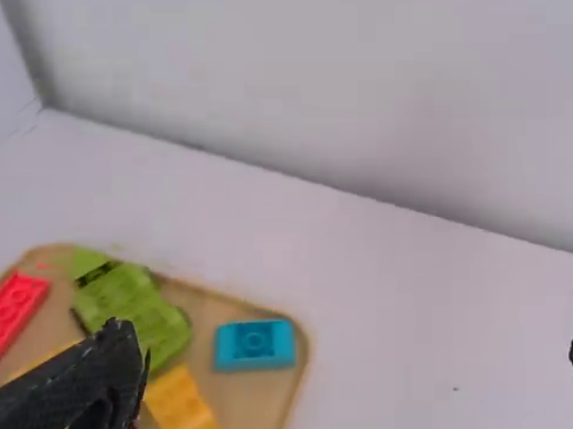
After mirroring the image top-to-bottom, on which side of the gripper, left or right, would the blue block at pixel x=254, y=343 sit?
Left.
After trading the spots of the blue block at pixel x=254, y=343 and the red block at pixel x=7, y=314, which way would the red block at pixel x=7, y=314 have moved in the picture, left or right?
Right.
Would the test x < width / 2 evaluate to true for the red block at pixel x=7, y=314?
Yes.
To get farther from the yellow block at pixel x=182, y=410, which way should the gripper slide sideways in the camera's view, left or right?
Right.
